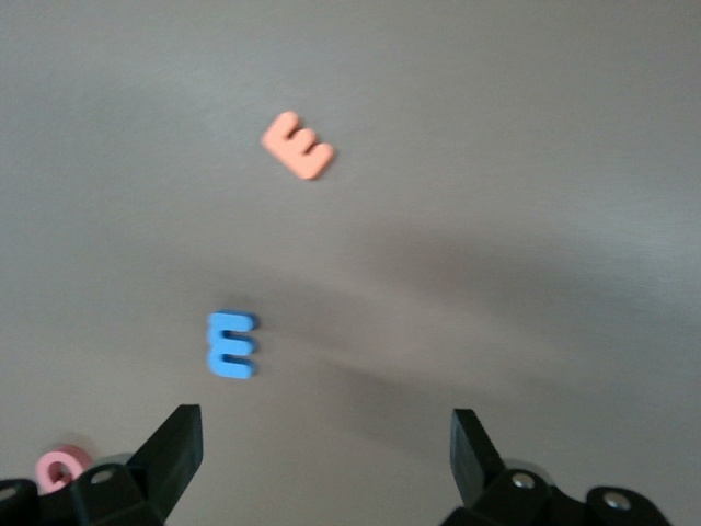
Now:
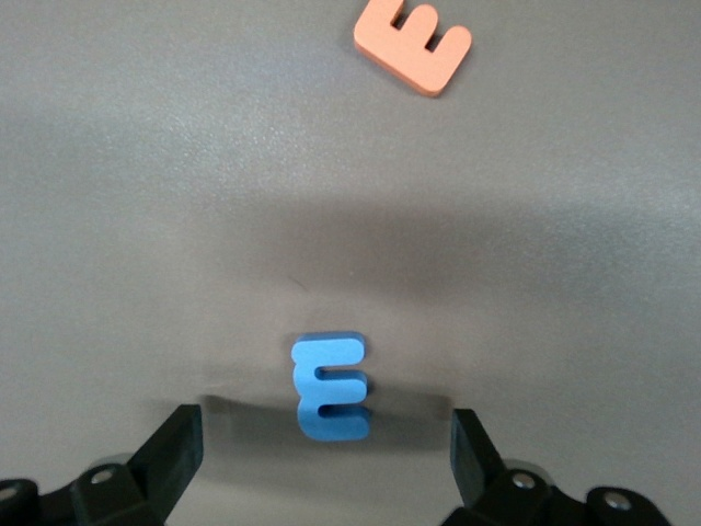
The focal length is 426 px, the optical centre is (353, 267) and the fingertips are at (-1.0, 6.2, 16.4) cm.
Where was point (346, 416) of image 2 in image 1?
[236, 363]
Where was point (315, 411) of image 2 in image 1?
[218, 357]
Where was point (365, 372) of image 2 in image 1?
[253, 336]
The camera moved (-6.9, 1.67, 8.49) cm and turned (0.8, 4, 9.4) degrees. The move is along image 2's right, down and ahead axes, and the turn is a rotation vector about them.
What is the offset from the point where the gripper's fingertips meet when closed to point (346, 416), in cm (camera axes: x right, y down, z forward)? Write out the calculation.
Same point in image 1: (236, 363)
Lens distortion: small
With the camera's turn undone = (236, 363) rotated by (-0.8, -4, -9.4) degrees = (221, 392)
Disparity in x = 221 - 346 = -125 px
Pixels from centre = 221 - 353 = -132 px
Depth = (focal length * move right - pixels from centre * move ahead) / disparity = (426 * (-6.9) - (-132) * 8.49) / (-125) = (-2939.4 - (-1120.68)) / (-125) = -1818.72 / (-125) = 14.5 cm
Right of the camera = (x - centre x) * depth / focal length = (346 - 353) * 14.5 / 426 = -0.2 cm
Down from the camera = (y - centre y) * depth / focal length = (416 - 267) * 14.5 / 426 = 5.1 cm
From the fingertips = (right, down, depth) - fingertips = (-0.2, 5.1, 14.5) - (-1.0, 6.2, 16.4) = (0.8, -1.1, -1.9) cm
If I closed now, would that point be between the fingertips? maybe
